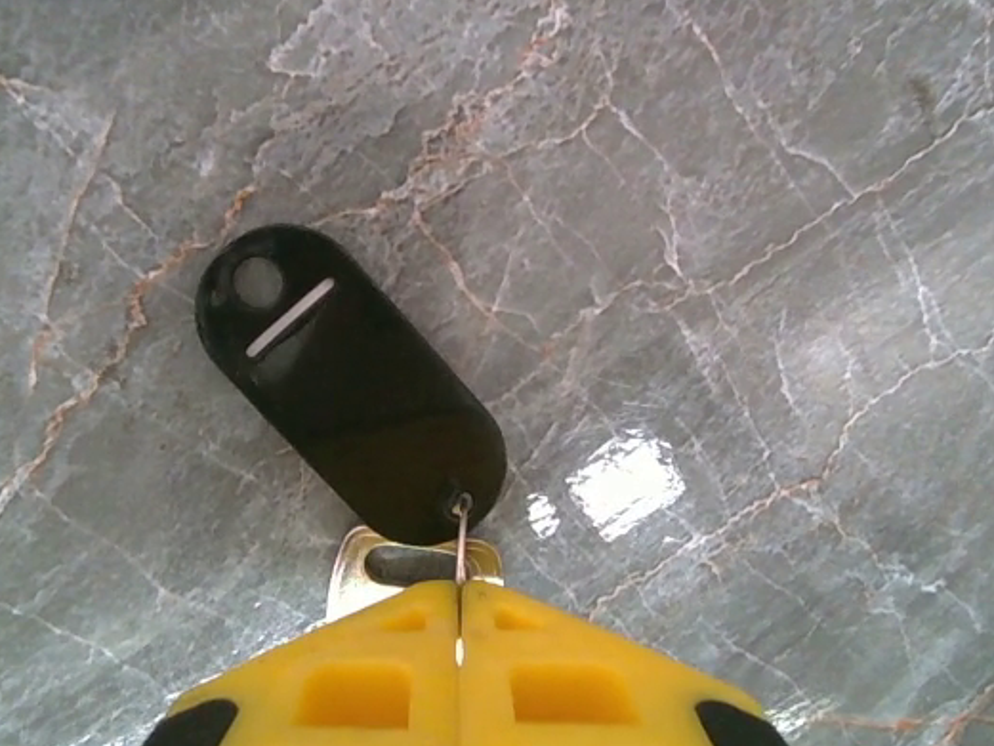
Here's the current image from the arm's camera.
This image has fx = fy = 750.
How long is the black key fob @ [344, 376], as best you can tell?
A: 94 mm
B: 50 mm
B: 50 mm

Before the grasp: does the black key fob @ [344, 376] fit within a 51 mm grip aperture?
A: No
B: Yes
B: Yes

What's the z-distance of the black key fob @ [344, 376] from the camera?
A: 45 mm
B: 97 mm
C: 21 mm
B: 97 mm

